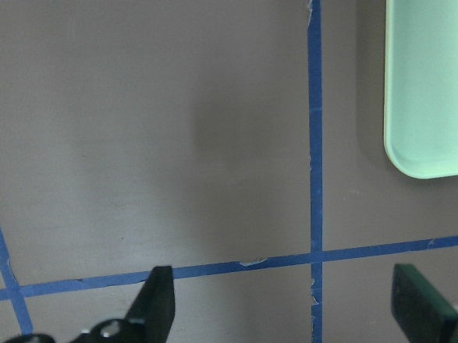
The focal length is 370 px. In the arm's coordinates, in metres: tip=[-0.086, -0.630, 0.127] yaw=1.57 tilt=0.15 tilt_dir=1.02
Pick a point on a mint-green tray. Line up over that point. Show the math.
Mint-green tray: pixel (442, 42)
Going straight down, the gripper lands at: (253, 191)
Error right in the image ≈ 0.138 m
Error up in the image ≈ 0.104 m
Image right, in the arm's axes = (cos(yaw), sin(yaw)) = (cos(1.57), sin(1.57)) = (0.001, 1.000)
Image up, in the arm's axes = (-sin(yaw), cos(yaw)) = (-1.000, 0.001)
Move = error right · image right + error up · image up = 0.138 · (0.001, 1.000) + 0.104 · (-1.000, 0.001) = (-0.104, 0.138) m
New position = tip + move = (-0.086, -0.630) + (-0.104, 0.138) = (-0.190, -0.492) m
Distance to move = √((-0.104)² + 0.138²) = 0.173 m
Already lined up (within 0.02 m)? 0.173 ≥ 0.02, so no
